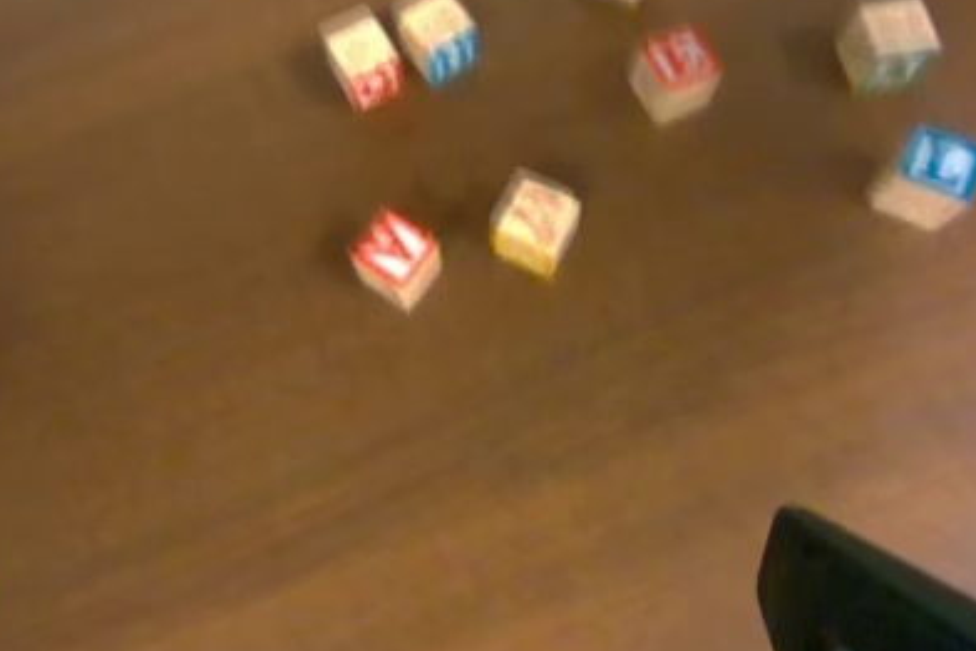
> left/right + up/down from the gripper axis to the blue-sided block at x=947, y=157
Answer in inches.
right: 10.3 in, then down: 1.6 in
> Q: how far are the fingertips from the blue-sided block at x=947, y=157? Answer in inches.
15.1 in
